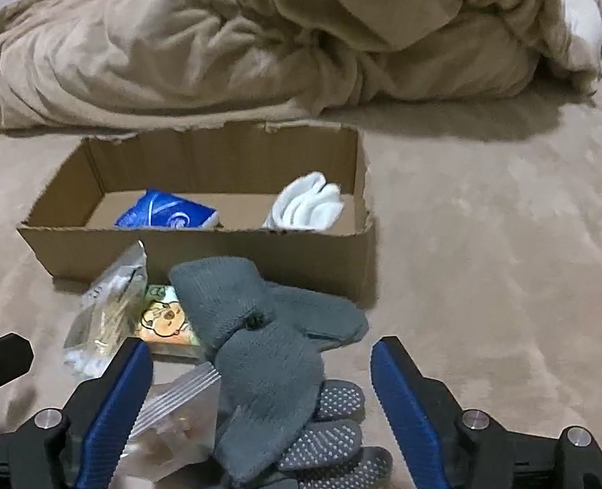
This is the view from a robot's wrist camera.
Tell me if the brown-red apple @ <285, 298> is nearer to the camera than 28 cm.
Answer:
I don't see any brown-red apple in this image.
If I'm looking through this camera, how far away is the small cartoon card?
Answer:
Roughly 22.8 cm.
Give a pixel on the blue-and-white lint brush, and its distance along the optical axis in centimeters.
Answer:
This photo doesn't show any blue-and-white lint brush.
